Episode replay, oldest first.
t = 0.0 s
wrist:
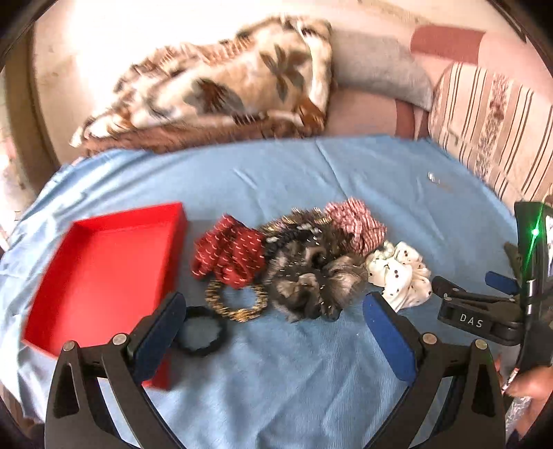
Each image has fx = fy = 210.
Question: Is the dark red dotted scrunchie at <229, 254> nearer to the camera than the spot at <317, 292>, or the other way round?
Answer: the spot at <317, 292>

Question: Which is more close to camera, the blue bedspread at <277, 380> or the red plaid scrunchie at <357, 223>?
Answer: the blue bedspread

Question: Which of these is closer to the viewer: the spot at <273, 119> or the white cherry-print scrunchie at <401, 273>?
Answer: the white cherry-print scrunchie at <401, 273>

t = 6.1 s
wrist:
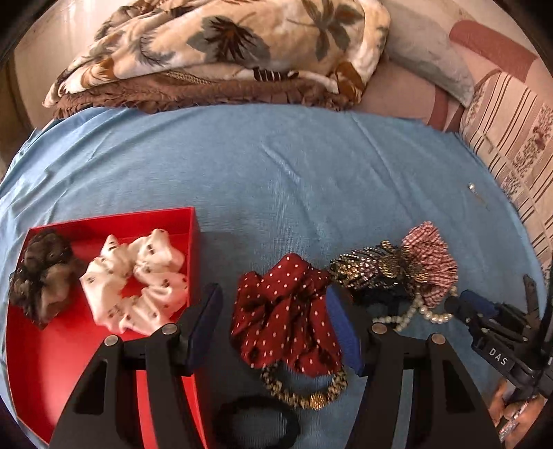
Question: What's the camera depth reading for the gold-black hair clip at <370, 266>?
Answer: 14.8 centimetres

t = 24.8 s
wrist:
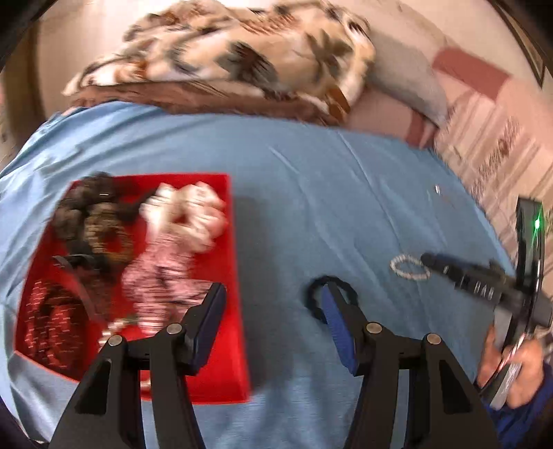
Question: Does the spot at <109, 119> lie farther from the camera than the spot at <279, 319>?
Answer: yes

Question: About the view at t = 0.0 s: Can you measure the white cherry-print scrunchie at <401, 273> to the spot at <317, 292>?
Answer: 8.4 centimetres

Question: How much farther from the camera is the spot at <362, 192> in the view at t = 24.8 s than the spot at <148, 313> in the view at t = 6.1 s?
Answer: 22.0 centimetres

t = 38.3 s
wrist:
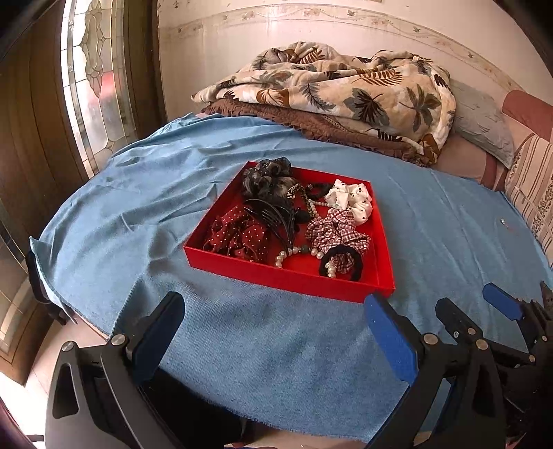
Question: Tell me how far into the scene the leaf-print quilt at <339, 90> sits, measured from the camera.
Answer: 50.7 centimetres

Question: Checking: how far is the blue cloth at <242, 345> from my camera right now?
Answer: 18.1 centimetres

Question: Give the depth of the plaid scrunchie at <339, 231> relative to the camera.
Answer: 26.1 centimetres

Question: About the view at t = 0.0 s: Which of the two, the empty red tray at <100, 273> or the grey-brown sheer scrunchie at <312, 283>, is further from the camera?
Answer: the empty red tray

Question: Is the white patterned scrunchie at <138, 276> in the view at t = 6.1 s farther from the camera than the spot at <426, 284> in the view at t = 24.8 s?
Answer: no

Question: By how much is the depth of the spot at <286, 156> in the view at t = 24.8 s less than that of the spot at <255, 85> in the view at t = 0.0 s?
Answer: 5.4 centimetres

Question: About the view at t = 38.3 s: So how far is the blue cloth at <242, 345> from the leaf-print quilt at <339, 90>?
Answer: 66.0 centimetres

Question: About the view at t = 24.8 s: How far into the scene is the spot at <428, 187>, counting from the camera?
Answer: 41.6 centimetres

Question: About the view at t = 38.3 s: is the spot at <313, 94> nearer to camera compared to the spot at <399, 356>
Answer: no

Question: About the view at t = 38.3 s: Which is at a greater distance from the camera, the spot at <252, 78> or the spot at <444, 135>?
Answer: the spot at <252, 78>

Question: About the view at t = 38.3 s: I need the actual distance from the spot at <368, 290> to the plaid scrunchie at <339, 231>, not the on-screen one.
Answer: 8.8 centimetres

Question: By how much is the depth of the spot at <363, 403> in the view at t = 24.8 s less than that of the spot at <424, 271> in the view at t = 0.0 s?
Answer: 14.6 centimetres

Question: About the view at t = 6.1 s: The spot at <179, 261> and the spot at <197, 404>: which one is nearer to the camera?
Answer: the spot at <197, 404>

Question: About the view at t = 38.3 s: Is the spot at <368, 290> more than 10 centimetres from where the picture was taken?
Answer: yes

